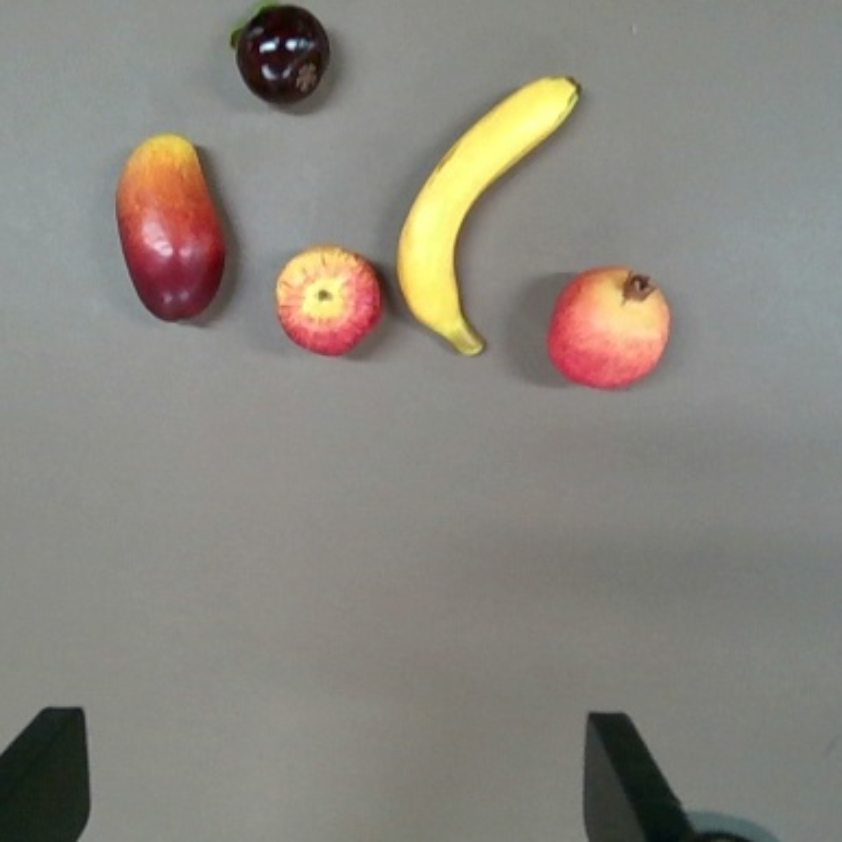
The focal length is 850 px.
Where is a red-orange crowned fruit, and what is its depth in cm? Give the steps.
Location: (609, 328)
Edge pixels: (590, 387), (629, 271)
Span in pixels = sqrt((629 - 590)**2 + (387 - 271)**2) = 122 px
Physical span ~ 7.6 cm
Distance = focal length * physical span / span in pixels = 850 * 7.6 / 122 = 53.0 cm
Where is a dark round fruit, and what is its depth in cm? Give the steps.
Location: (280, 55)
Edge pixels: (248, 20), (315, 88)
Span in pixels = sqrt((315 - 248)**2 + (88 - 20)**2) = 95 px
Physical span ~ 5.8 cm
Distance = focal length * physical span / span in pixels = 850 * 5.8 / 95 = 51.9 cm
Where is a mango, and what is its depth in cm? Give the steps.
Location: (173, 227)
Edge pixels: (145, 140), (195, 317)
Span in pixels = sqrt((195 - 145)**2 + (317 - 140)**2) = 184 px
Physical span ~ 11.7 cm
Distance = focal length * physical span / span in pixels = 850 * 11.7 / 184 = 54.0 cm
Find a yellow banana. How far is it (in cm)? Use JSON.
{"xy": [459, 206], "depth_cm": 55.3}
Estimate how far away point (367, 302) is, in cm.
54.0
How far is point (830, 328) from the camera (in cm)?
59.0
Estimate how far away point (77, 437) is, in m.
0.620
